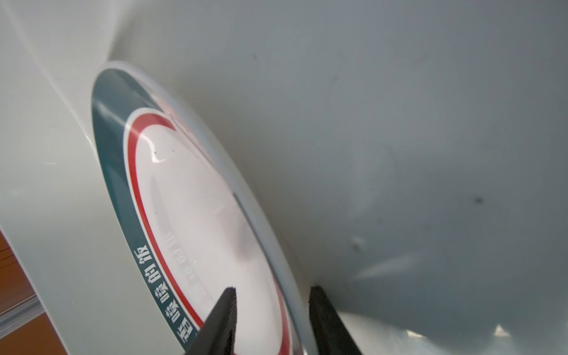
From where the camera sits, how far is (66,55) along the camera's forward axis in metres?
0.107

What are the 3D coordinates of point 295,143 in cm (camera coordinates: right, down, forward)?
(0.3, -1.0, 7.1)

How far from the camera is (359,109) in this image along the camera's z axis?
5.6 centimetres

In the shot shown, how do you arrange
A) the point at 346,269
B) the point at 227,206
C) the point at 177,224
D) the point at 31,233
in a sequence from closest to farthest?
the point at 346,269 → the point at 227,206 → the point at 177,224 → the point at 31,233

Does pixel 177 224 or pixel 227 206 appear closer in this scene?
pixel 227 206

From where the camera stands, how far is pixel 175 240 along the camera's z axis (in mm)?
147

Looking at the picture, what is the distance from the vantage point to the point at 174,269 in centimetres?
16.1

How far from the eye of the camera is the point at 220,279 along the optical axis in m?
0.126

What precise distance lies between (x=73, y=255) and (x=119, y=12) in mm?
191

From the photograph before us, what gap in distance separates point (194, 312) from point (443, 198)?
175 millimetres

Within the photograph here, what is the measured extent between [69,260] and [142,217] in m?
0.087

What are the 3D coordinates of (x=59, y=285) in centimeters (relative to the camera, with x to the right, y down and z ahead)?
(-18.6, 8.3, 17.3)

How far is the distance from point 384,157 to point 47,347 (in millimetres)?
867

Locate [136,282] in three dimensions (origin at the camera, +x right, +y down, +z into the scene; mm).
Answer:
(-140, 93, 202)

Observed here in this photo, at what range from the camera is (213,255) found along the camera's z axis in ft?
0.401

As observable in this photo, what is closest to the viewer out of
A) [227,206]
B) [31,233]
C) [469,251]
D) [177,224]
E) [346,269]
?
[469,251]

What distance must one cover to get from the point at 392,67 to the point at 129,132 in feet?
0.436

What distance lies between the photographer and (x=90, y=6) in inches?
3.58

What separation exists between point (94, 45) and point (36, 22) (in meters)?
0.020

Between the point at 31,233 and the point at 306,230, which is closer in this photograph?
the point at 306,230

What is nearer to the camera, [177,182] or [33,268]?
[177,182]

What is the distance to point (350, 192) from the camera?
6.8cm

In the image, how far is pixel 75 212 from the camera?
0.182m
